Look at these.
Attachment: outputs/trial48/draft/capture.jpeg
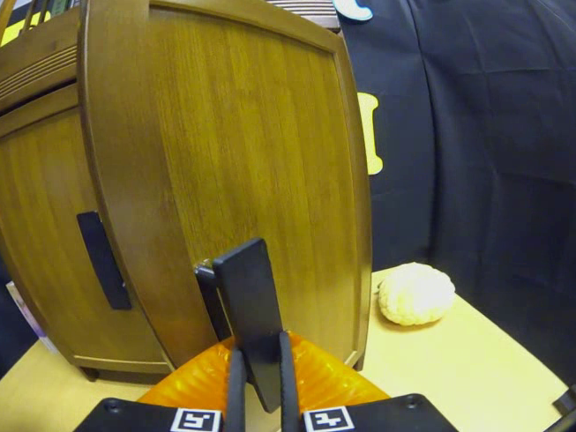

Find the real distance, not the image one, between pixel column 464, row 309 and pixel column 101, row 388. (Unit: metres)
Approx. 0.697 metres.
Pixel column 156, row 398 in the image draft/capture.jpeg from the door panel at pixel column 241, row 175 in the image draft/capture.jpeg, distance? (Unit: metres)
Approx. 0.127 metres.
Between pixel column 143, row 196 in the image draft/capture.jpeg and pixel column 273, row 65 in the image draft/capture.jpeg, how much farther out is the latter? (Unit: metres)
Approx. 0.059 metres.
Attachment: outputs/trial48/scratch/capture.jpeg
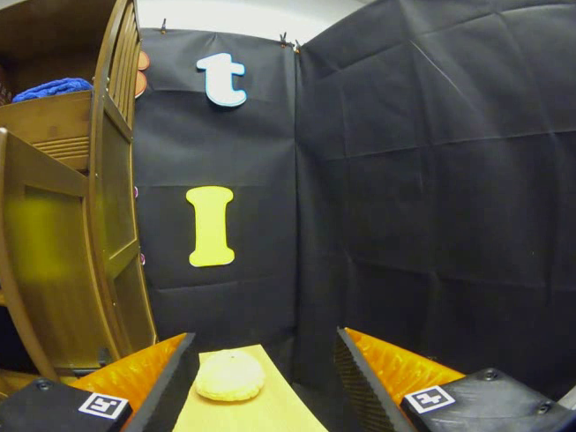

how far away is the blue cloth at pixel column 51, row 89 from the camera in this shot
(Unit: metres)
Approx. 0.329 metres.
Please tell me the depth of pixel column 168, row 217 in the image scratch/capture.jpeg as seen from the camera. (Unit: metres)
Approx. 0.859 metres.
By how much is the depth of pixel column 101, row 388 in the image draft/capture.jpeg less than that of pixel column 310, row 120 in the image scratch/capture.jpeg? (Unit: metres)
0.715 metres.
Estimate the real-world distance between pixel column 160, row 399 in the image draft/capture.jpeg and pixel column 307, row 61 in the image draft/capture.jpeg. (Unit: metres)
Approx. 0.243 metres.
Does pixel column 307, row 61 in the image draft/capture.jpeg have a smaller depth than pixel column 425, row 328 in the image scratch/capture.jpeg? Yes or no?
Yes.
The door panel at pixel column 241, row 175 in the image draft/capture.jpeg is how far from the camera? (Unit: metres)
Approx. 0.150 metres.
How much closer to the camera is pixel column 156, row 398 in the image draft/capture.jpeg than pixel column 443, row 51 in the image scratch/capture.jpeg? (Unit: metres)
0.490 metres.
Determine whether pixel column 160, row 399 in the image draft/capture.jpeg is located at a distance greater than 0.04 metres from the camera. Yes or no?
Yes.
